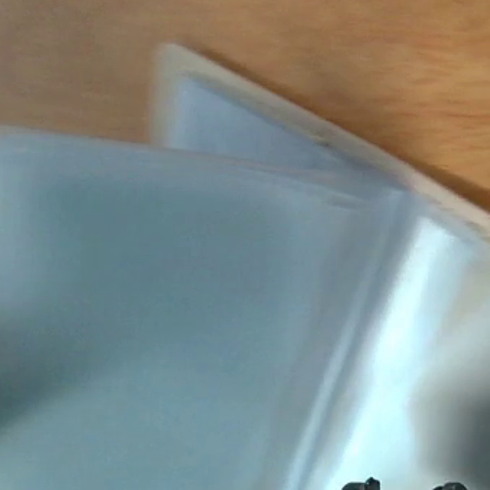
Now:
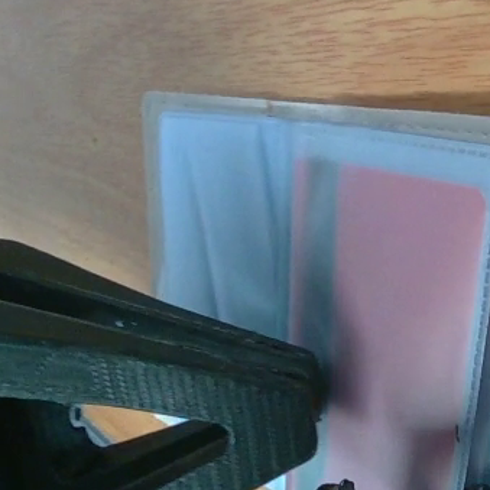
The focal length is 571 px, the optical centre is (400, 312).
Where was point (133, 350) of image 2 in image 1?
moved
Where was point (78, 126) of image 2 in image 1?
[5, 106]
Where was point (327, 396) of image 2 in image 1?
moved
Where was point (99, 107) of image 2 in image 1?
[25, 83]
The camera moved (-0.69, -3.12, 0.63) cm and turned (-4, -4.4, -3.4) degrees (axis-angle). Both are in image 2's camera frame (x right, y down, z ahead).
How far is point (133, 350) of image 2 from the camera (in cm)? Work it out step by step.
In image 1: it moved, so can't triangulate
Depth by eye ≈ 9.0 cm
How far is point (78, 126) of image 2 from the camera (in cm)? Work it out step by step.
In image 1: (5, 106)
Lens distortion: too large to triangulate
Depth by eye ≈ 21.1 cm
